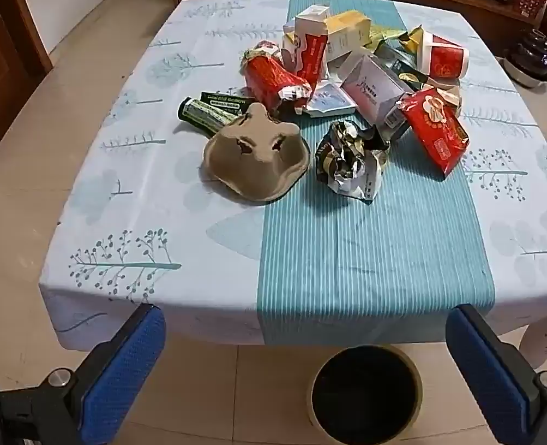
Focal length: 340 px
**Find the real distance, not the image one, between the spot at pixel (59, 7) and the brown moulded-pulp cup carrier at (256, 160).
A. 4.587 metres
B. 2.558 metres**
B

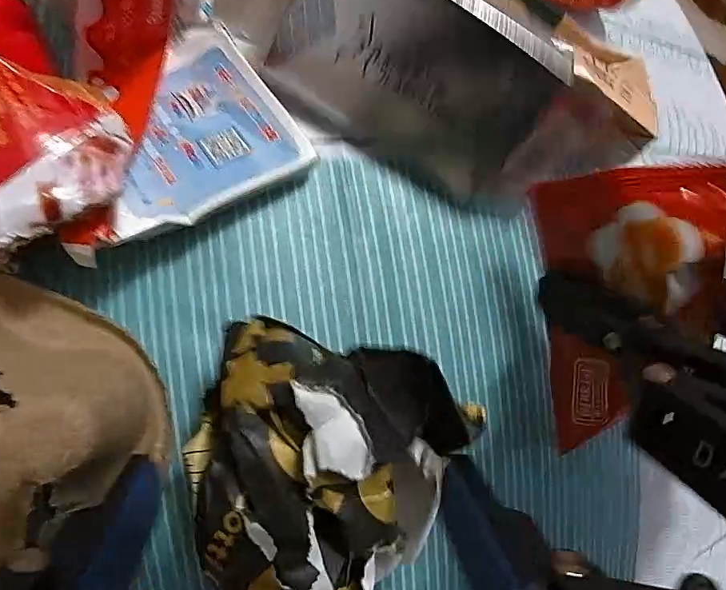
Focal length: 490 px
**Find the real distance, not the image one, between the crumpled black-and-gold wrapper at (323, 477) and the spot at pixel (196, 400).
A. 0.049 metres
B. 0.031 metres
C. 0.020 metres**
A

